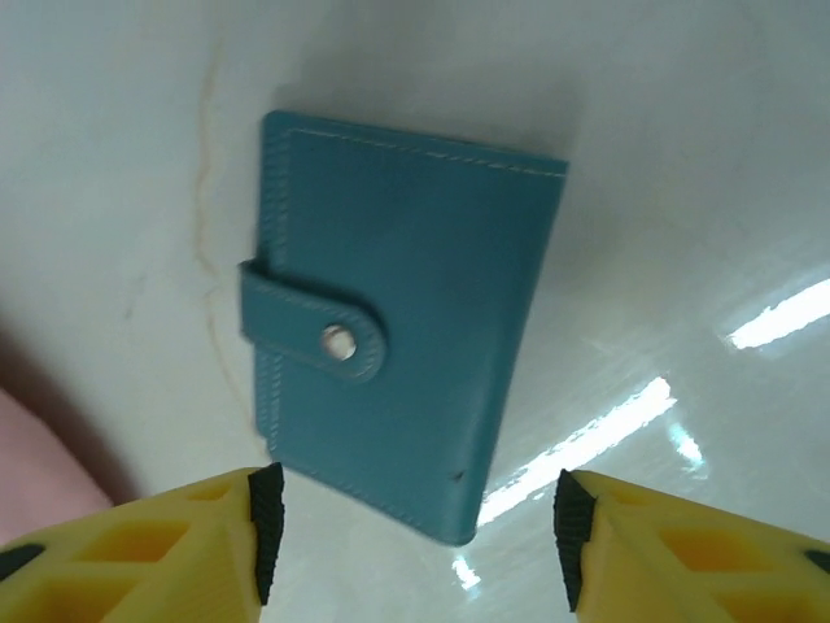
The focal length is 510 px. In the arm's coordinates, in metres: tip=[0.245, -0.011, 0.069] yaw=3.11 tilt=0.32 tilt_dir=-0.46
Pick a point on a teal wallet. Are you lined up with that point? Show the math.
Teal wallet: at (403, 351)
Going straight down, the gripper lands at: (459, 406)
Offset right in the picture ≈ -0.014 m
Offset up in the picture ≈ 0.013 m
Picture right, in the arm's axes = (cos(yaw), sin(yaw)) = (cos(3.11), sin(3.11)) = (-1.000, 0.032)
Picture up, in the arm's axes = (-sin(yaw), cos(yaw)) = (-0.032, -1.000)
Move = offset right × picture right + offset up × picture up = -0.014 × (-1.000, 0.032) + 0.013 × (-0.032, -1.000) = (0.014, -0.013) m
New position = tip + move = (0.245, -0.011) + (0.014, -0.013) = (0.259, -0.024) m
Length of the move = √(0.014² + (-0.013)²) = 0.019 m
Lined up (within 0.02 m)? 0.019 < 0.02, so yes
